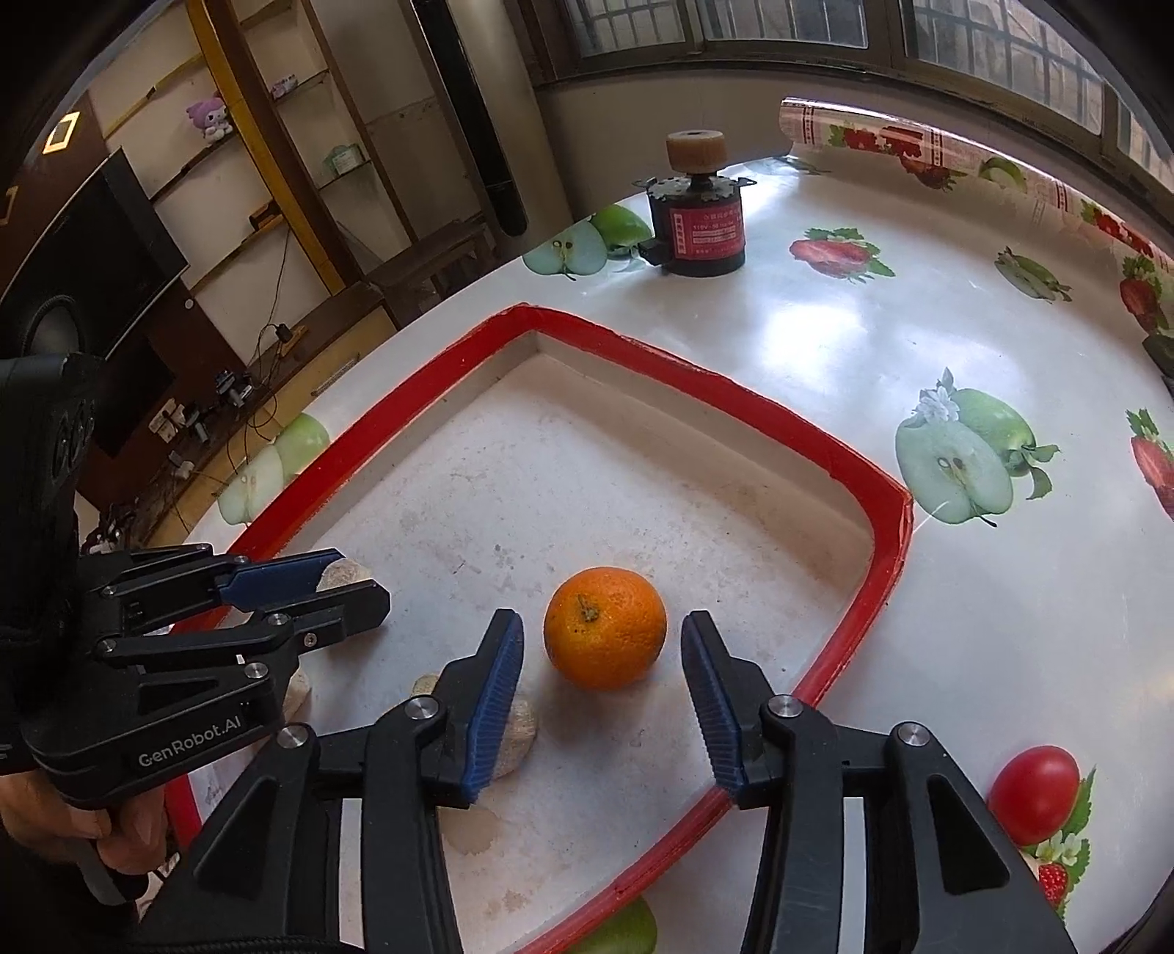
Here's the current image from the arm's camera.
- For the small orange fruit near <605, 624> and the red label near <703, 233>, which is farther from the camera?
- the red label
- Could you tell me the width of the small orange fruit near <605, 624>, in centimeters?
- approx. 3 centimetres
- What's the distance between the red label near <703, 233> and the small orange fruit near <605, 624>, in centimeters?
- approx. 23 centimetres
